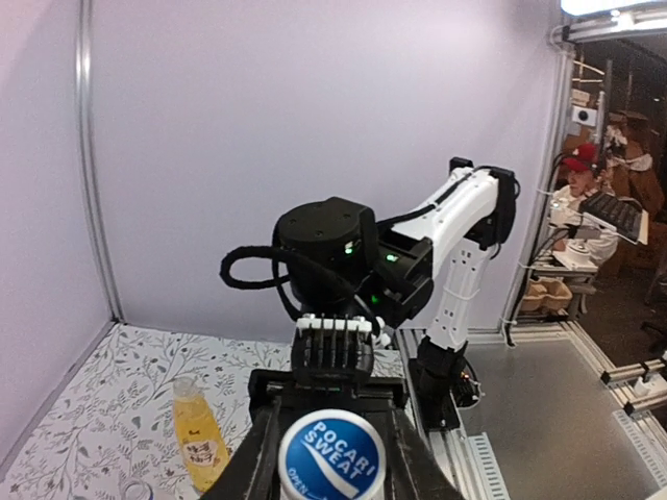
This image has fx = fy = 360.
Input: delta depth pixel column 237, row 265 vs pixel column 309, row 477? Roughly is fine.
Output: 711 mm
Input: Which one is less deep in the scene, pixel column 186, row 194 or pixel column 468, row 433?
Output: pixel column 468, row 433
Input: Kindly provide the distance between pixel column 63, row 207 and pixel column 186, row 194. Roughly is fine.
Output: 284 mm
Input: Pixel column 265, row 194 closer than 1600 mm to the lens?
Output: yes
